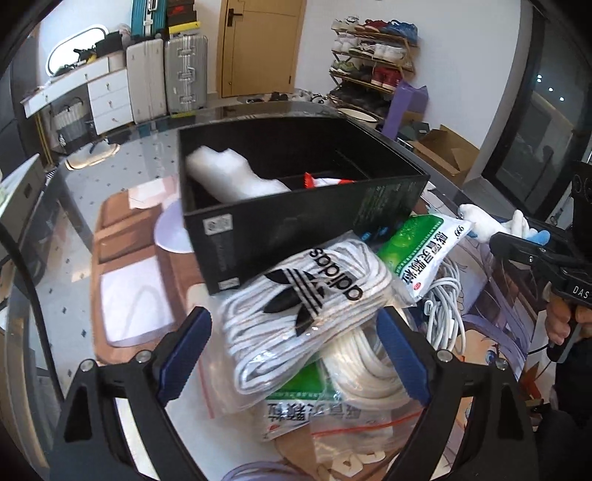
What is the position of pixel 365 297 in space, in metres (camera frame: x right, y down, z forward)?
(0.035, 0.026, 0.109)

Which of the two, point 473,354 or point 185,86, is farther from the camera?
point 185,86

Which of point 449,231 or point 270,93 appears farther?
point 270,93

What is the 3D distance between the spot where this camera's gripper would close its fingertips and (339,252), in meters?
0.041

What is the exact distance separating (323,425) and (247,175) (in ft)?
0.544

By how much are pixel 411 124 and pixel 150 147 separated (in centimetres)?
145.4

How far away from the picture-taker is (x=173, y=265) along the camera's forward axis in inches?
6.07

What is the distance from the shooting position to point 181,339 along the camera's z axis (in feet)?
0.248

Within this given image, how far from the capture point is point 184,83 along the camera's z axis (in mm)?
1277

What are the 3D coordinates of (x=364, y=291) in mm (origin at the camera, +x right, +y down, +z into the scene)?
(35, 23, 112)

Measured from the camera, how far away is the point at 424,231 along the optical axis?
152 mm

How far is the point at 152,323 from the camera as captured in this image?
0.122m

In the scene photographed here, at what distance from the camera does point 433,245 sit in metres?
0.142

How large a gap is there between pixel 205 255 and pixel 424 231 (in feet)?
0.498

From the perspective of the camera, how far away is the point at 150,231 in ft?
0.564

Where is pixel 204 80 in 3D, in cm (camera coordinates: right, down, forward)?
(-73.0, -132.8, 135.2)

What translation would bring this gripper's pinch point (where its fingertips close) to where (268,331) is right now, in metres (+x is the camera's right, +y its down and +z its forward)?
(-0.012, 0.006, -0.029)

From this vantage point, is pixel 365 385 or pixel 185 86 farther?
pixel 185 86

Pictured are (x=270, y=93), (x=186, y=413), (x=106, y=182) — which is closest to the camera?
(x=186, y=413)

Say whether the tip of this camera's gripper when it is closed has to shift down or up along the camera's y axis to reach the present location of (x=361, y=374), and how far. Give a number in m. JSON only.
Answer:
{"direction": "down", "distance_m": 0.028}

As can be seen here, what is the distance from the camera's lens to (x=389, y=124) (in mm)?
1274

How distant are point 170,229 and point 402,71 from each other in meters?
1.635

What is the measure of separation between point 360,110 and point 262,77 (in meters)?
1.377

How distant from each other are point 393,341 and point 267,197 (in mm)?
86

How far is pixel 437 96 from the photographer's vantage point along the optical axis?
42.36 inches

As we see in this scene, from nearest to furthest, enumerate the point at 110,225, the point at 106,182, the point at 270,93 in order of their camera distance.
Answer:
the point at 110,225
the point at 106,182
the point at 270,93

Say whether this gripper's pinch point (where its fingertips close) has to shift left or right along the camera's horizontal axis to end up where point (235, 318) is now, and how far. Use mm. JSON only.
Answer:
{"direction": "left", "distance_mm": 31}
